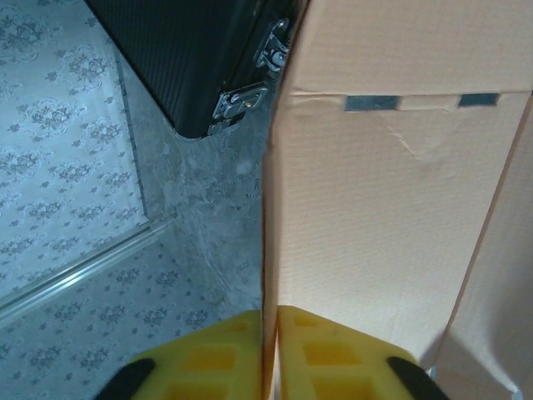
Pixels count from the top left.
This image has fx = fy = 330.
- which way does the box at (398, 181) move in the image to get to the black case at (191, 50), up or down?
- up
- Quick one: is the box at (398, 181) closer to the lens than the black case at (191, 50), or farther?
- closer
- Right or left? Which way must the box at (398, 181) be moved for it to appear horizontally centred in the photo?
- left
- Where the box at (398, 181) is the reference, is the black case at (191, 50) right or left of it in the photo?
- left
